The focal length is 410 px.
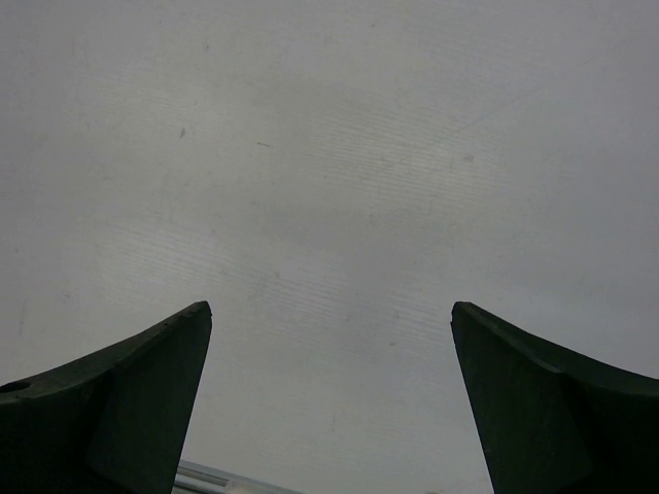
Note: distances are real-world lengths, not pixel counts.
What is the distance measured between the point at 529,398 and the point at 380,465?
0.27m

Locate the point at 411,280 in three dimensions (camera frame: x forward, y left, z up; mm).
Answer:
(304, -57, -23)

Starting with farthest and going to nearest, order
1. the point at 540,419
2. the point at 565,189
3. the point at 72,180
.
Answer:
1. the point at 72,180
2. the point at 565,189
3. the point at 540,419

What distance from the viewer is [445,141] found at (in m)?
0.29

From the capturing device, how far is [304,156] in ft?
0.98

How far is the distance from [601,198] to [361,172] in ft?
0.56

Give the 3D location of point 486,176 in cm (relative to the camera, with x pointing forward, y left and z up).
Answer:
(29.0, -10.9, 5.3)

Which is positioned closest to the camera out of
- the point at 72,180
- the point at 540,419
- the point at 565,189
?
the point at 540,419

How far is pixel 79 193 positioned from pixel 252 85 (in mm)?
161

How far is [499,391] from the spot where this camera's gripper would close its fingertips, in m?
0.06

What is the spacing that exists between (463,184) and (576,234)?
8.9 cm

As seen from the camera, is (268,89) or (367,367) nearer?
(268,89)

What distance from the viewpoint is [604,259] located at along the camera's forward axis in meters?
0.29

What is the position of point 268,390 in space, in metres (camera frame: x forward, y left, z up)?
(0.324, 0.053, -0.113)

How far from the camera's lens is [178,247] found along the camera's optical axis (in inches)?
12.37

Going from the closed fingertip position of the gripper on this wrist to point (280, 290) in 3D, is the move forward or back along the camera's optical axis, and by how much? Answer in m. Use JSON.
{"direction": "forward", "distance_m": 0.164}

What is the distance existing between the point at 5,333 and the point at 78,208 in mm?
128

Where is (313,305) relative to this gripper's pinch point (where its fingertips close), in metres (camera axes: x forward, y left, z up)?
(0.163, 0.014, -0.019)

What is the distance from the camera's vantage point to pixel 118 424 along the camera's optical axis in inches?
3.39

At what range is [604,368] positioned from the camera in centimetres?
8.5

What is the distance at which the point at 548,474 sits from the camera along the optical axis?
83mm

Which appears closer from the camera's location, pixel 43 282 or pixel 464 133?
pixel 464 133

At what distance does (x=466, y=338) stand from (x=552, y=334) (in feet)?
0.68

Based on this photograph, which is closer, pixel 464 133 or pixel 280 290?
pixel 464 133

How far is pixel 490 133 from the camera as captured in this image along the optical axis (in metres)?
0.29

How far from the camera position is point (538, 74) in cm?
27.9

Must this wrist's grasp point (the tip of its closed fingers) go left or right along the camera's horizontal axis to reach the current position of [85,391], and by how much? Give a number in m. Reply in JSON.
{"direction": "left", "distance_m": 0.045}
